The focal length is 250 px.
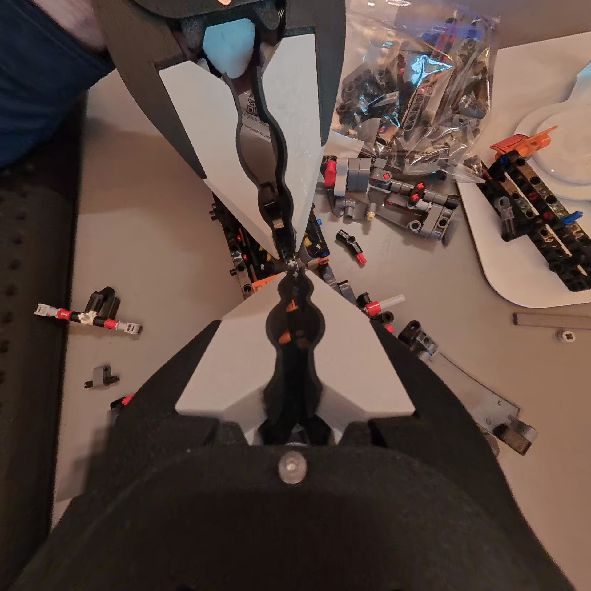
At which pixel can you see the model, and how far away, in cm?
(252, 252), 17.2 cm

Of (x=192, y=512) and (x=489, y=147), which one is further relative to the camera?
(x=489, y=147)

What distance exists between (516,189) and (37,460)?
39.1cm

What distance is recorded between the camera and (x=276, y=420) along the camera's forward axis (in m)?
0.159

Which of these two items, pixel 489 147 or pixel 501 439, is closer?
pixel 501 439

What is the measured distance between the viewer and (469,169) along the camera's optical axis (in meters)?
0.176

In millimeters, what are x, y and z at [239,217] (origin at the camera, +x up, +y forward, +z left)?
(44, 140, 32)

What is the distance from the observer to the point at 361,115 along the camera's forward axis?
20.0 centimetres

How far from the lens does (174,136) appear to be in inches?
4.30

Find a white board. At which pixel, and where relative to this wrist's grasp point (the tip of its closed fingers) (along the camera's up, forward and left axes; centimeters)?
[511, 271], offset (0.2, 2.4, -15.3)

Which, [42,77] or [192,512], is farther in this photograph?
[42,77]

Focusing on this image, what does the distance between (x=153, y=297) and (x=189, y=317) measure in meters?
0.037

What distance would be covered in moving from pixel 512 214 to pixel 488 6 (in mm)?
228

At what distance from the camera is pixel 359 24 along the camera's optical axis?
0.209 m

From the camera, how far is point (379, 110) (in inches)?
7.80

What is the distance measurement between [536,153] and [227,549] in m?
0.282

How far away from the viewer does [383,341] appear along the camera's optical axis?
85 mm

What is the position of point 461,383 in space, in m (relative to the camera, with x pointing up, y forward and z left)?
(-0.059, 0.165, -0.110)

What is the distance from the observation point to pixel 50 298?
0.648 ft
